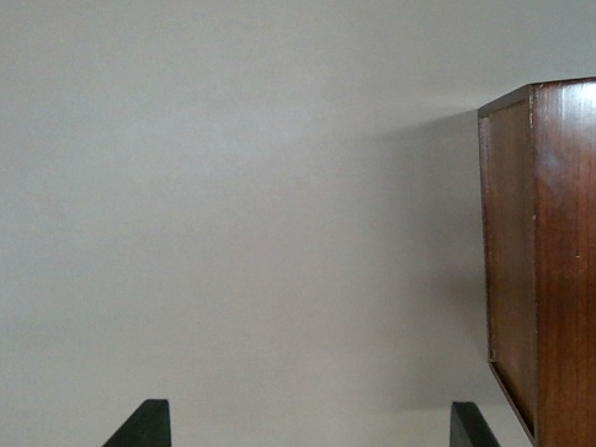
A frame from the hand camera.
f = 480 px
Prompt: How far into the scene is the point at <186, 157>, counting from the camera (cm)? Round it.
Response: 66 centimeters

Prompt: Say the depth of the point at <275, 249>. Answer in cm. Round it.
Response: 65 centimeters

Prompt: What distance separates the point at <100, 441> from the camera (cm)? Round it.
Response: 73 centimeters

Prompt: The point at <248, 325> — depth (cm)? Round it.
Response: 67 centimeters

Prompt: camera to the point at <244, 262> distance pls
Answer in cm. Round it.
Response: 66 centimeters

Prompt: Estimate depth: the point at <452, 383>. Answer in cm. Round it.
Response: 64 centimeters

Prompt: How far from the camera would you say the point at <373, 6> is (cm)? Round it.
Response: 60 centimeters

